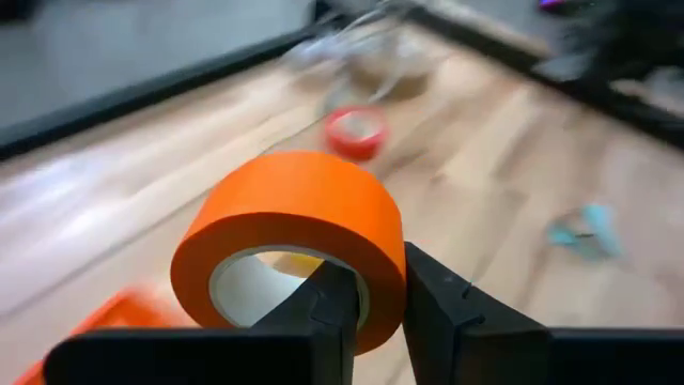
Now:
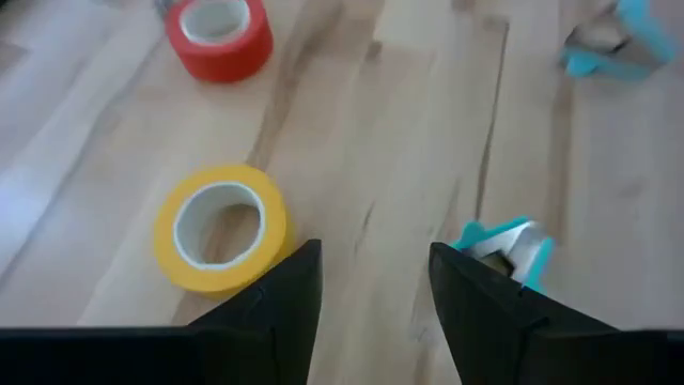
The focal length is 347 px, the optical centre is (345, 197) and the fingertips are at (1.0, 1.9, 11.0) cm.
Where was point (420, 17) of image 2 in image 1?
[471, 173]
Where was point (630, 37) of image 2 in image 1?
[594, 233]
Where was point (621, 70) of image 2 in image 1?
[584, 250]
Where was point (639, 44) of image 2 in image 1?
[598, 239]
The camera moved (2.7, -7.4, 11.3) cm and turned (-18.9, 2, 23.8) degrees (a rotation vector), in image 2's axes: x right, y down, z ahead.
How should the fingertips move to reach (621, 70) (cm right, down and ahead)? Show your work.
Same point in image 1: (584, 250)
Lens distortion: small
With the camera's turn undone = (584, 250) rotated by (18.9, -2, -23.8) degrees = (555, 36)
Disparity in x = 555 − 621 = -66 px
Pixels from centre = 555 − 345 = 210 px
Depth = (focal length × move right − pixels from centre × move ahead) ÷ disparity = (347 × 2.7 − 210 × 11.3) ÷ (-66) = (936.9 − 2373) ÷ (-66) = -1436.1 ÷ (-66) = 21.8 cm
Right of the camera ≈ 17.6 cm
Down from the camera ≈ -8.1 cm
Offset = (right, down, depth) − fingertips = (17.6, -8.1, 21.8) − (1.0, 1.9, 11.0) = (16.6, -10.0, 10.8) cm
Between the fingers? no
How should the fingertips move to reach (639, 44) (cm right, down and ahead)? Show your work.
Same point in image 1: (598, 239)
Lens distortion: small
With the camera's turn undone = (598, 239) rotated by (18.9, -2, -23.8) degrees = (567, 18)
Disparity in x = 567 − 639 = -72 px
Pixels from centre = 567 − 345 = 222 px
Depth = (focal length × move right − pixels from centre × move ahead) ÷ disparity = (347 × 2.7 − 222 × 11.3) ÷ (-72) = (936.9 − 2508.6) ÷ (-72) = -1571.7 ÷ (-72) = 21.8 cm
Right of the camera ≈ 18.8 cm
Down from the camera ≈ -9.7 cm
Offset = (right, down, depth) − fingertips = (18.8, -9.7, 21.8) − (1.0, 1.9, 11.0) = (17.8, -11.6, 10.8) cm
Between the fingers? no
